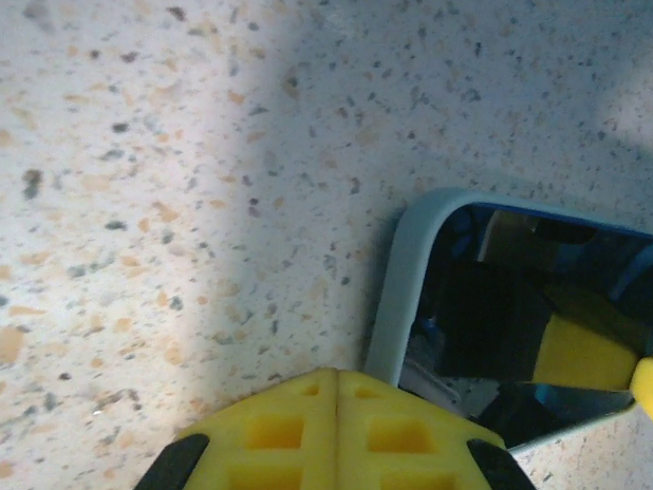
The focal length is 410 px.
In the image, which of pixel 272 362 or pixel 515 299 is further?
pixel 515 299

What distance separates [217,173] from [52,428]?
0.050 metres

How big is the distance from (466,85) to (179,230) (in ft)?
0.265

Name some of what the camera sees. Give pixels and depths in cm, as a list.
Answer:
- light-blue case (386, 307): 9.3 cm

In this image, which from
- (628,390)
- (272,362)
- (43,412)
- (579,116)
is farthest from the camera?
(628,390)

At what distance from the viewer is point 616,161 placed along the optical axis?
0.153 meters

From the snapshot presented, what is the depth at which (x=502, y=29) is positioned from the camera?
0.362 feet

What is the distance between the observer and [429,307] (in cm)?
10.0

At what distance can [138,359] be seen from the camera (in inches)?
2.85

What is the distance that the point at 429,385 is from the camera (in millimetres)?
103

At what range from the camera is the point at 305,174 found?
0.085 meters

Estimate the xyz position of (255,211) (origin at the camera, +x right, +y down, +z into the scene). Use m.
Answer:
(-0.014, -0.006, 0.080)

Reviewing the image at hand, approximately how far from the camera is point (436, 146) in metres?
0.103

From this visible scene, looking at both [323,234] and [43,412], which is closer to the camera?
[43,412]

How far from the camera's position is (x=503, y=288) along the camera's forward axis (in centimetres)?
11.2

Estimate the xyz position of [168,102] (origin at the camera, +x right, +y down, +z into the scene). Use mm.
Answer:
(-27, -24, 69)

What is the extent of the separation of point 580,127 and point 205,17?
0.126 meters

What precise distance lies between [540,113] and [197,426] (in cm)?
12.5
